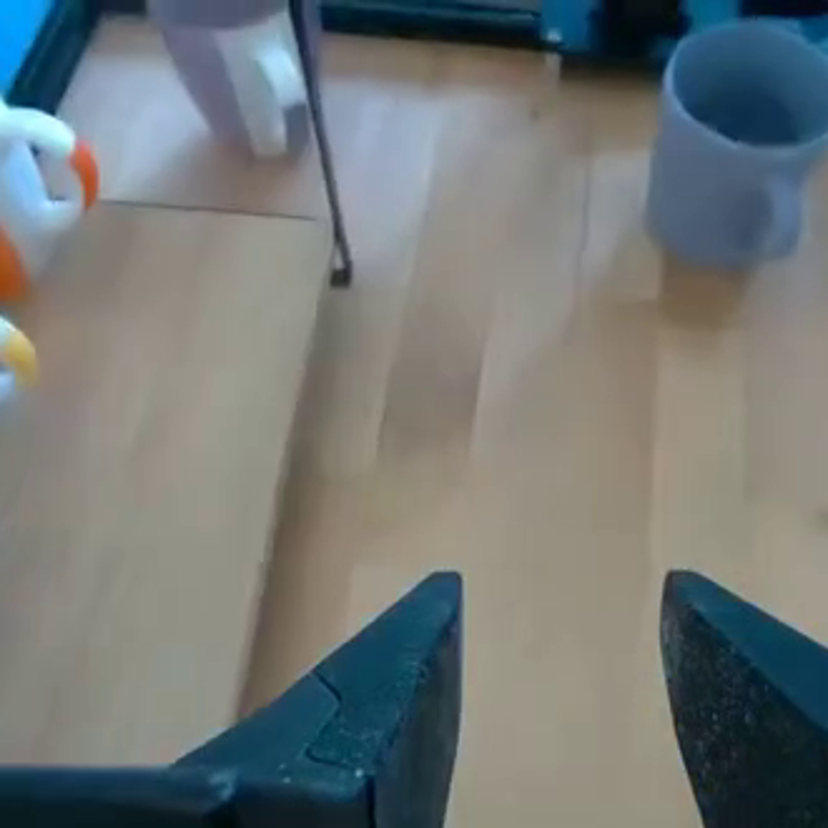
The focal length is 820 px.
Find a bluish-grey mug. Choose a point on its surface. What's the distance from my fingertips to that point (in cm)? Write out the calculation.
Where the fingertips would meet: at (559, 601), depth: about 11.0 cm
Bluish-grey mug: at (753, 86), depth: about 42.0 cm
Ahead = object depth - fingertip depth = 42.0 - 11.0 = 31.0 cm
Right of the fingertips: about 13.0 cm
Down from the fingertips: about -21.3 cm
Distance = sqrt(ahead^2 + right^2 + down^2) = sqrt(31.0^2 + 13.0^2 + (-21.3)^2) = 39.8 cm
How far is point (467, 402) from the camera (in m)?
0.428
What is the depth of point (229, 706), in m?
0.322
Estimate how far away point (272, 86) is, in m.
0.416
